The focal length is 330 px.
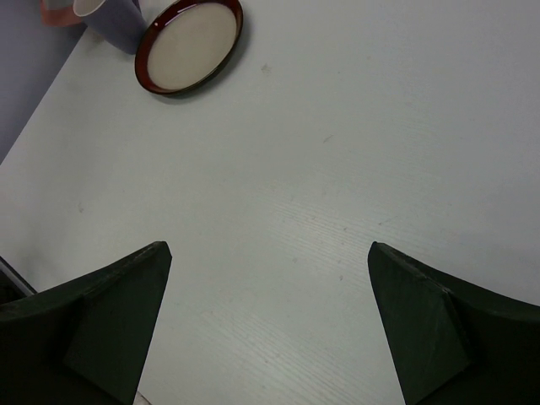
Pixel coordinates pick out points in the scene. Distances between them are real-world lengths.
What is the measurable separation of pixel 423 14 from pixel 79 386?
1.555 ft

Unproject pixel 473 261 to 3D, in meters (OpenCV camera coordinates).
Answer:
(0.184, 0.054, 0.294)

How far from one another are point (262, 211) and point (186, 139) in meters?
0.17

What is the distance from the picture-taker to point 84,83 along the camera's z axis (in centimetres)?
63.0

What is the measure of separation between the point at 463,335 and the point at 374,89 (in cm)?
36.1

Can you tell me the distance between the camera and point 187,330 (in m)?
0.38

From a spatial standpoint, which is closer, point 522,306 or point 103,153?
point 522,306

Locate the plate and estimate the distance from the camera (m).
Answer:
(189, 46), 0.540 m

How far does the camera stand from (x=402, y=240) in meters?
0.32

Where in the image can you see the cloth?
(57,13)

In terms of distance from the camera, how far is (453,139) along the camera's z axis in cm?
33.4

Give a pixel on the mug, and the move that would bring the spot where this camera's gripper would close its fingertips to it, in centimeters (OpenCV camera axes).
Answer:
(110, 18), offset (-24.7, -31.0, 37.2)

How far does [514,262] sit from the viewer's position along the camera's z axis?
11.10 inches

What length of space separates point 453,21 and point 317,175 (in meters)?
0.24

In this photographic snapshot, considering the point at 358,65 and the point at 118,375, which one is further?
the point at 358,65

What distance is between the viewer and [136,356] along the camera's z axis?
0.11m

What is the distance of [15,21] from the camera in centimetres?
63.3

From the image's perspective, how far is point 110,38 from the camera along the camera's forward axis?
55.2 centimetres

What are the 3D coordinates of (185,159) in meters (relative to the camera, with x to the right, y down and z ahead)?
(-0.115, -0.058, 0.466)

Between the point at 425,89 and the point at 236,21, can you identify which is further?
the point at 236,21
